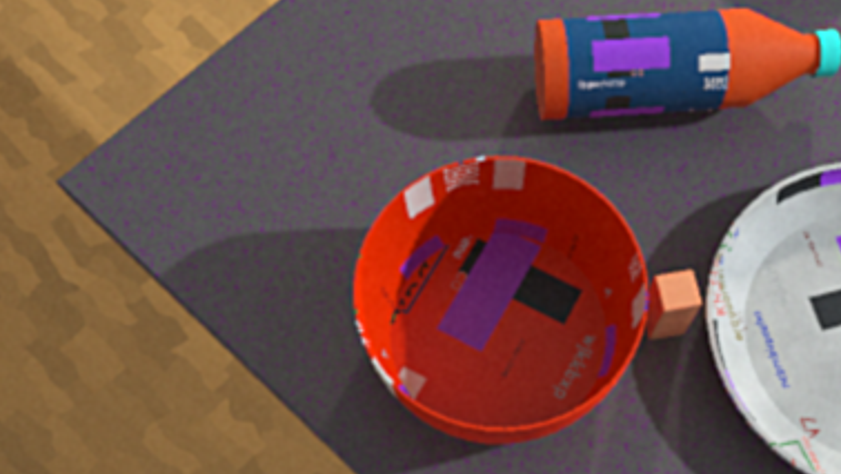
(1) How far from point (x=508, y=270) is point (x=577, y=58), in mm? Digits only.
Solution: 140
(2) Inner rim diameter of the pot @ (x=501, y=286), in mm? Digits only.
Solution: 159
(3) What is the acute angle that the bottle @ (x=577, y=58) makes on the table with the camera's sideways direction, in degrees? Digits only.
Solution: 3
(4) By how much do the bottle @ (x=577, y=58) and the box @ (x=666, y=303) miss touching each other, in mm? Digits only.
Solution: 125
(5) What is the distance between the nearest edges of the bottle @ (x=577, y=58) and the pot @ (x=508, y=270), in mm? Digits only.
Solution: 66
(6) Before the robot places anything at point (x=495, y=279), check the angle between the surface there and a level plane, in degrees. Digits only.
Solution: 0
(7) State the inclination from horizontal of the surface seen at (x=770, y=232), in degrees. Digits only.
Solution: 23
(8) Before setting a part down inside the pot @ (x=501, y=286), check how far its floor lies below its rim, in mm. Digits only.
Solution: 78
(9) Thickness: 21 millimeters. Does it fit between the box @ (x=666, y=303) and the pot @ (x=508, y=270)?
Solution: No.
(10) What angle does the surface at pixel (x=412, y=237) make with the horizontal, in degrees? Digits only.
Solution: 79
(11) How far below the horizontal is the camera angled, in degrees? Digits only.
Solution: 65
